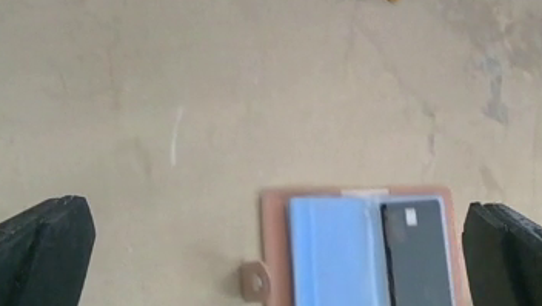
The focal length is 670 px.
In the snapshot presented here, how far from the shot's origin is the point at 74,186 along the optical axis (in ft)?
1.160

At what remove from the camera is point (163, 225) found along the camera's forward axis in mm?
376

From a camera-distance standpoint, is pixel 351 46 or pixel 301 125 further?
pixel 351 46

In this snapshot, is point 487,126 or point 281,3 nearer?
point 281,3

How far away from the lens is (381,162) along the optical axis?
0.464m

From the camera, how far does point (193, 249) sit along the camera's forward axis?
38.3 cm

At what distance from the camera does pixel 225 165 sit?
0.401 meters

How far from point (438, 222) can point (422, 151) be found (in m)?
0.053

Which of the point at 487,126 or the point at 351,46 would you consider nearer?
the point at 351,46

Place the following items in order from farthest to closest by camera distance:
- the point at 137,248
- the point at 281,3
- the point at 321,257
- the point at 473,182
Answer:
the point at 473,182, the point at 281,3, the point at 321,257, the point at 137,248

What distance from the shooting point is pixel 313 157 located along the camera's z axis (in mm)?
434

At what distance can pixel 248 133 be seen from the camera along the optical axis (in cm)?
41.2

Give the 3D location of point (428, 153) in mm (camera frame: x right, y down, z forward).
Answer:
(117, 0, 489)

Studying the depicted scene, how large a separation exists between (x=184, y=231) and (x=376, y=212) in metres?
0.133

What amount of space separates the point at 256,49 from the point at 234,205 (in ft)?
0.329

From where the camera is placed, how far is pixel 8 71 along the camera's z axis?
1.128 feet

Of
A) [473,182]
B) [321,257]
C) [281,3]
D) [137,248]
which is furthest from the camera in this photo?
[473,182]

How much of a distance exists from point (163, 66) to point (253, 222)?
0.349ft

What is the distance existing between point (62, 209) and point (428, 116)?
0.395m

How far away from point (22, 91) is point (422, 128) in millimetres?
280

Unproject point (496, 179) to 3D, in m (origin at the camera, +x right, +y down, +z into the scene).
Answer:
(0.180, 0.021, 0.523)

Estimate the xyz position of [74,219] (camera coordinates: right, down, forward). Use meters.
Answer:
(-0.041, 0.014, 0.142)

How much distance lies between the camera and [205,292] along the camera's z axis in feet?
1.257
